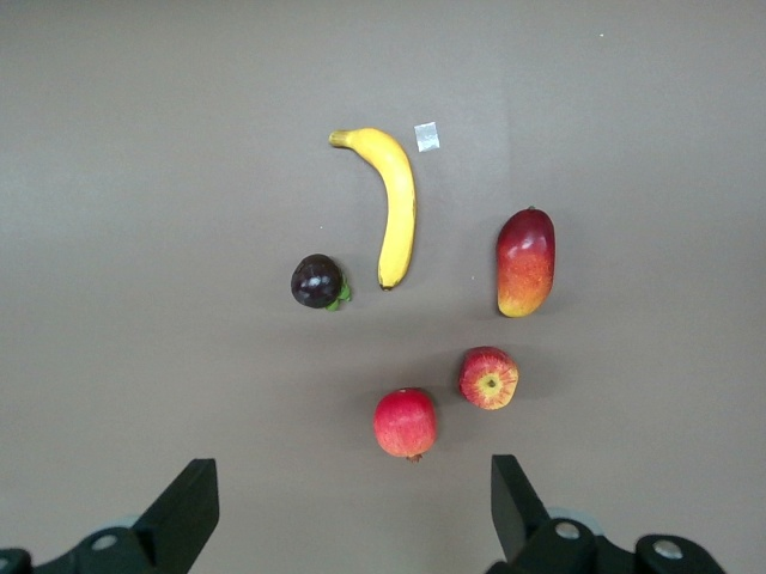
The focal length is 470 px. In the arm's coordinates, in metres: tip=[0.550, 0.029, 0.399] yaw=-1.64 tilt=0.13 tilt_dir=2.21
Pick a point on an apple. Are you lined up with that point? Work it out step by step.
Apple: at (487, 377)
Going straight down, the gripper lands at: (411, 285)
Error right in the image ≈ 0.086 m
Error up in the image ≈ -0.094 m
Image right, in the arm's axes = (cos(yaw), sin(yaw)) = (cos(-1.64), sin(-1.64)) = (-0.069, -0.998)
Image up, in the arm's axes = (-sin(yaw), cos(yaw)) = (0.998, -0.069)
Move = error right × image right + error up × image up = 0.086 × (-0.069, -0.998) + (-0.094) × (0.998, -0.069) = (-0.100, -0.079) m
New position = tip + move = (0.550, 0.029) + (-0.100, -0.079) = (0.450, -0.050) m
Length of the move = √((-0.100)² + (-0.079)²) = 0.127 m
Lined up (within 0.02 m)? 0.127 ≥ 0.02, so no
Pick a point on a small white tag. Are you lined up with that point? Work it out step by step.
Small white tag: at (426, 138)
Going straight down, the gripper lands at: (411, 285)
Error right in the image ≈ 0.019 m
Error up in the image ≈ 0.171 m
Image right, in the arm's axes = (cos(yaw), sin(yaw)) = (cos(-1.64), sin(-1.64)) = (-0.069, -0.998)
Image up, in the arm's axes = (-sin(yaw), cos(yaw)) = (0.998, -0.069)
Move = error right × image right + error up × image up = 0.019 × (-0.069, -0.998) + 0.171 × (0.998, -0.069) = (0.169, -0.031) m
New position = tip + move = (0.550, 0.029) + (0.169, -0.031) = (0.719, -0.002) m
Length of the move = √(0.169² + (-0.031)²) = 0.172 m
Lined up (within 0.02 m)? 0.172 ≥ 0.02, so no
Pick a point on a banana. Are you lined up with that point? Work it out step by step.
Banana: at (395, 203)
Going straight down, the gripper lands at: (411, 285)
Error right in the image ≈ -0.015 m
Error up in the image ≈ 0.096 m
Image right, in the arm's axes = (cos(yaw), sin(yaw)) = (cos(-1.64), sin(-1.64)) = (-0.069, -0.998)
Image up, in the arm's axes = (-sin(yaw), cos(yaw)) = (0.998, -0.069)
Move = error right × image right + error up × image up = -0.015 × (-0.069, -0.998) + 0.096 × (0.998, -0.069) = (0.097, 0.008) m
New position = tip + move = (0.550, 0.029) + (0.097, 0.008) = (0.647, 0.037) m
Length of the move = √(0.097² + 0.008²) = 0.097 m
Lined up (within 0.02 m)? 0.097 ≥ 0.02, so no
